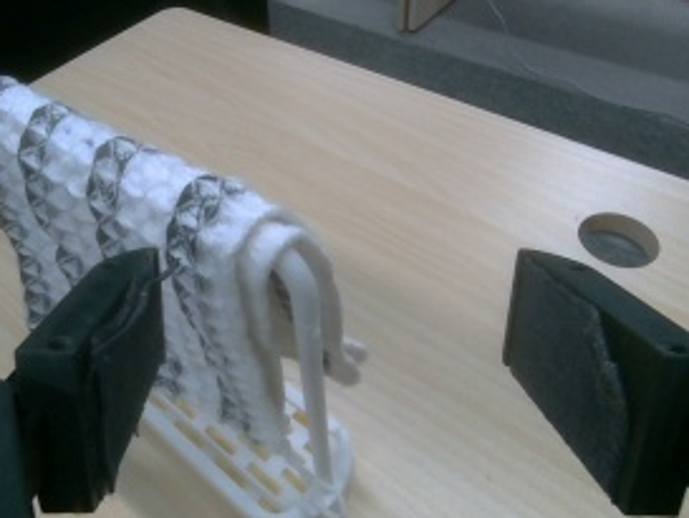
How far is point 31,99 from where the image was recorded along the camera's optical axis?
0.564 ft

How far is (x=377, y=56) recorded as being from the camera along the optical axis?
1.684 metres

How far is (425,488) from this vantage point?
0.286 m

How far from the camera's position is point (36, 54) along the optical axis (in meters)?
1.094

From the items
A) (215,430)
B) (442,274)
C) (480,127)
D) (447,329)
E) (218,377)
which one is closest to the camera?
(218,377)

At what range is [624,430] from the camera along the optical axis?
0.076m

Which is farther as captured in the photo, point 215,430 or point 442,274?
point 442,274

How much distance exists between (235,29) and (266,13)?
3.291ft

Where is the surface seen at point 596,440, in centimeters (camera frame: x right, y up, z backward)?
(3.5, -2.6, -8.2)

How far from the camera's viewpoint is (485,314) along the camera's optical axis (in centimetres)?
35.1

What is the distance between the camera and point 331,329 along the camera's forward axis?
181 mm

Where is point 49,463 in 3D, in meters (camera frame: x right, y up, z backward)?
(-0.037, -0.026, -0.066)

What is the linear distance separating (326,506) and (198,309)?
144mm

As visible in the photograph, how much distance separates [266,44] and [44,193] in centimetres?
44.4

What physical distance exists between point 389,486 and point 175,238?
199 mm

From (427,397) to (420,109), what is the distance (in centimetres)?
27.0

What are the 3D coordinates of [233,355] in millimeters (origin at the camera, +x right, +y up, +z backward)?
(-35, -30, -169)

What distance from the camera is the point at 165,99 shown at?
0.507 metres

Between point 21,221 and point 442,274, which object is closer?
point 21,221

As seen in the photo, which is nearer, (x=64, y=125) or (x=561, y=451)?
(x=64, y=125)

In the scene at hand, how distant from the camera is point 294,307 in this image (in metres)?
0.148

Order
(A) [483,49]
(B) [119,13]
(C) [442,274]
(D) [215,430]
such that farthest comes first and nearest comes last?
1. (A) [483,49]
2. (B) [119,13]
3. (C) [442,274]
4. (D) [215,430]

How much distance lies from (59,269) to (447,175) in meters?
0.304
